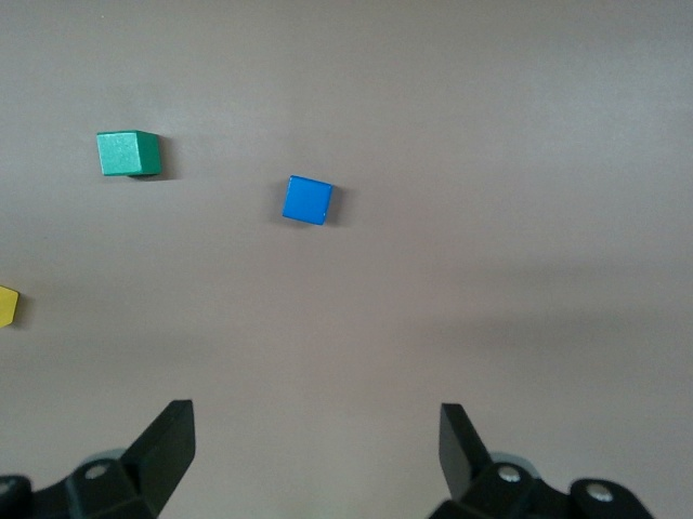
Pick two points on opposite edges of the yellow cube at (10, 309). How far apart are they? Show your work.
True size ≈ 5.0 cm
Endpoints: (10, 288), (10, 324)
Size in pixels = 324 - 288 = 36 px
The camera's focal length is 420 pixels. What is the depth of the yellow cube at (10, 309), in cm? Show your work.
Distance = focal length · true size / size in pixels = 420 · 5.0 / 36 = 58.3 cm
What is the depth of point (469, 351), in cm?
56.7
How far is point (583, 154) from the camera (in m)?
0.516
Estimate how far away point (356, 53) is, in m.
0.502
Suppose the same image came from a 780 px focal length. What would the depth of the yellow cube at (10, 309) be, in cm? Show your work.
Distance = focal length · true size / size in pixels = 780 · 5.0 / 36 = 108.3 cm
